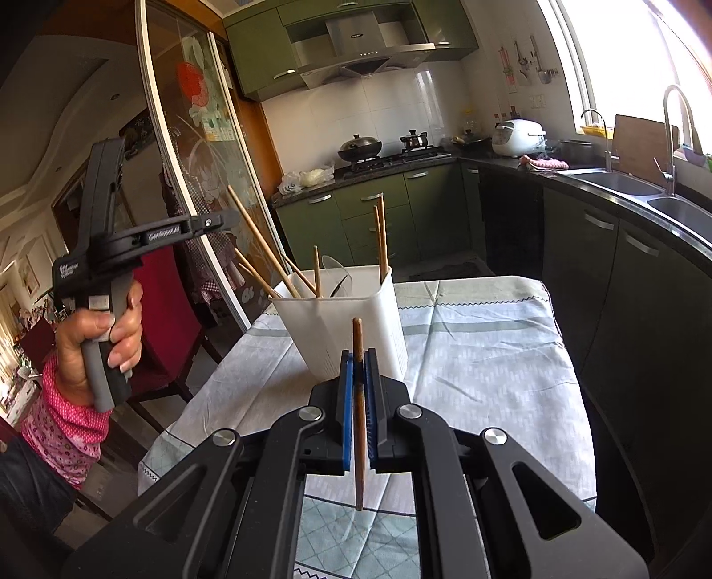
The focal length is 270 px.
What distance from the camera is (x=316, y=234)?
1.83 meters

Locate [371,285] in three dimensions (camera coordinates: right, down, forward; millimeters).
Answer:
(21, -10, 316)

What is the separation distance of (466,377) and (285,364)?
0.962 ft

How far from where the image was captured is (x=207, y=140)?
3.324 ft

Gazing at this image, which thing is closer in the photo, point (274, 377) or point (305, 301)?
point (305, 301)

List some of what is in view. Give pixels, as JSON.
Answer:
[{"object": "dark chopstick", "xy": [358, 401]}]

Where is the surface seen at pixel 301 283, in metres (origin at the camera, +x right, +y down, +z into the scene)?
(-0.068, -0.014, 0.355)

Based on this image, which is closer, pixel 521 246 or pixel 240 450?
pixel 240 450

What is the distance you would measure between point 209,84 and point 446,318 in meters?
1.63

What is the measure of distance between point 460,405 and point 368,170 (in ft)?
5.45

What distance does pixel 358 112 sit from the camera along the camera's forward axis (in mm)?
1855

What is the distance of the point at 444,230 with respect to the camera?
1.83 m

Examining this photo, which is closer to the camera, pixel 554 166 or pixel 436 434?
pixel 436 434

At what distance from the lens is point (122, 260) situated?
135 millimetres

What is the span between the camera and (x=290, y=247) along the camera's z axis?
73.76 inches

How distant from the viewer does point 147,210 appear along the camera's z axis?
2.17 m

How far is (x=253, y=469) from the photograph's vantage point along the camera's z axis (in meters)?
0.07

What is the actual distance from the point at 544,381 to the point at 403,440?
1.022 ft
